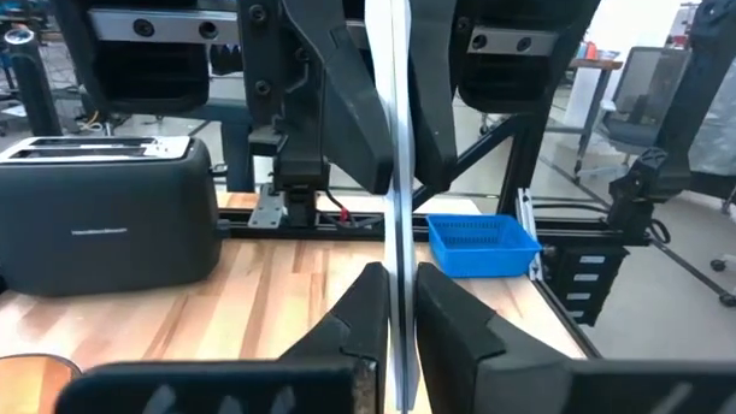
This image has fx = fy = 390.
Q: What is the depth value of pixel (572, 356), in mm?
A: 463 mm
Q: How far away from the viewer does pixel (653, 76) sit, in mm?
A: 3112 mm
Q: Give me the range from the camera to pixel (323, 49). (Unit: mm)
A: 103 mm
Q: Distance from pixel (653, 76) to pixel (68, 294), in mm?
A: 3908 mm
Q: How far away from the viewer does pixel (4, 213) sit, in mm?
A: 427 mm
Q: How far does the camera sit from pixel (68, 294), in mm?
A: 489 mm
Q: From where this photo was taken, how far away is pixel (649, 64), in mm?
A: 3112 mm
Q: Checking: how far is pixel (313, 291) from my camera right now, in mm?
A: 546 mm
